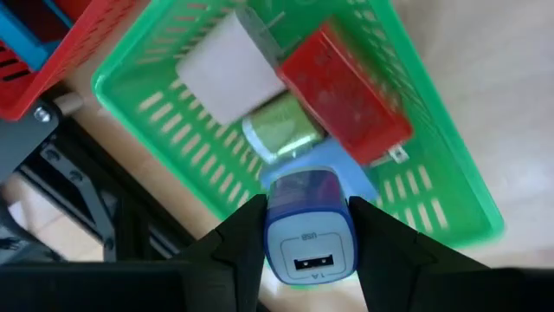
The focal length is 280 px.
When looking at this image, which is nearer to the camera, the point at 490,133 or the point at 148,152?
the point at 490,133

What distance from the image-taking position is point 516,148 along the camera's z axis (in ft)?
0.495

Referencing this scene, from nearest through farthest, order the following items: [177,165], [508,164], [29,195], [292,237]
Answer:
[292,237], [177,165], [508,164], [29,195]

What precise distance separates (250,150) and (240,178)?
1.8 cm

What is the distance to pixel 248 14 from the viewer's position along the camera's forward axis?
129 millimetres

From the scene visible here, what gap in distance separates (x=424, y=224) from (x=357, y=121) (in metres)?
0.066

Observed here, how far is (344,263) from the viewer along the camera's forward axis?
3.29 inches

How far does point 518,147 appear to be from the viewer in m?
0.150

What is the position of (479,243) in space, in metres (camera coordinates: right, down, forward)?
(0.086, 0.036, 0.119)

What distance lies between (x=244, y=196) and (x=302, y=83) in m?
0.077

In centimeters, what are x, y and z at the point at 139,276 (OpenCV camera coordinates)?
(-1.8, 1.5, 3.5)

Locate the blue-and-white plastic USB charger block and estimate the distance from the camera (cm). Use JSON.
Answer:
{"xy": [309, 223], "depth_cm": 8.1}

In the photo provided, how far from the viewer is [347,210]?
3.29 inches

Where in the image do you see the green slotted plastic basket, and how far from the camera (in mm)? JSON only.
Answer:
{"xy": [433, 165], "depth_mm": 138}

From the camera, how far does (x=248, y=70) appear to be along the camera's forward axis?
0.128 metres

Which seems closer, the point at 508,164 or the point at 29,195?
the point at 508,164

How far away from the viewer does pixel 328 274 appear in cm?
8.5

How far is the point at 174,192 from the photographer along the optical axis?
8.86 inches

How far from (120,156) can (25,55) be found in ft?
0.299
